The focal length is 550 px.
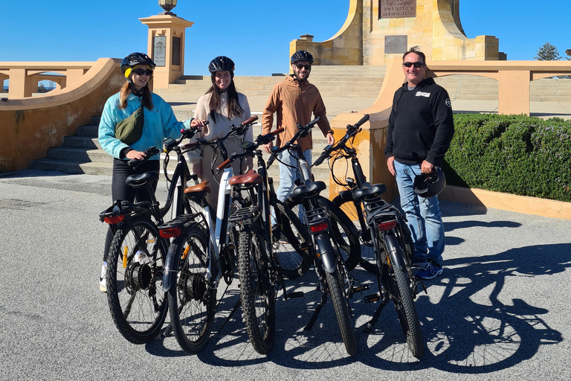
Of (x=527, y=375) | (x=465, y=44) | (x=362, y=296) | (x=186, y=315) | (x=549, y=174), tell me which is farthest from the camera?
(x=465, y=44)

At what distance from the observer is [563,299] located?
4219mm

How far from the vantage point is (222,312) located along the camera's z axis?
13.1ft

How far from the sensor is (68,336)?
3562 mm

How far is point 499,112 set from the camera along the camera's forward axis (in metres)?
9.70

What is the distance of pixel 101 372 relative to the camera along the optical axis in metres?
3.11

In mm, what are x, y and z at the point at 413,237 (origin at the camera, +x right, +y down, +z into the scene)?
(1124, 416, 4824)

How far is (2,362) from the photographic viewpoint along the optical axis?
3.19 metres

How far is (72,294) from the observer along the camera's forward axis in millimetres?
4352

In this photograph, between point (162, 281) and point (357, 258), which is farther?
point (357, 258)

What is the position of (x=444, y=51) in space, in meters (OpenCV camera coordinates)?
(6.17, -5.37, 21.19)

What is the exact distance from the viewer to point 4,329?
3.65 m

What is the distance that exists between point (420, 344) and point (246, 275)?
1.09m

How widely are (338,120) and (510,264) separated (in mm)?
2912

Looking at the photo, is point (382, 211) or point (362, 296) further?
point (362, 296)

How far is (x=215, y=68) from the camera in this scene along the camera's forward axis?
451 centimetres

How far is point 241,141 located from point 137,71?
1.15 metres

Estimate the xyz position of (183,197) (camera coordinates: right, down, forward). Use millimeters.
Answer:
(-775, 54, 4152)

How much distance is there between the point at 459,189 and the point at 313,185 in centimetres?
482

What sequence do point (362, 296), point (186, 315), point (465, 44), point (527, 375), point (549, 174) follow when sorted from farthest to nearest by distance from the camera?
point (465, 44) > point (549, 174) > point (362, 296) > point (186, 315) > point (527, 375)

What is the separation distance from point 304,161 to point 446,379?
177cm

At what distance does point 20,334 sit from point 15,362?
1.35ft

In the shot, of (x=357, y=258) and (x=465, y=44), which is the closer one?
(x=357, y=258)
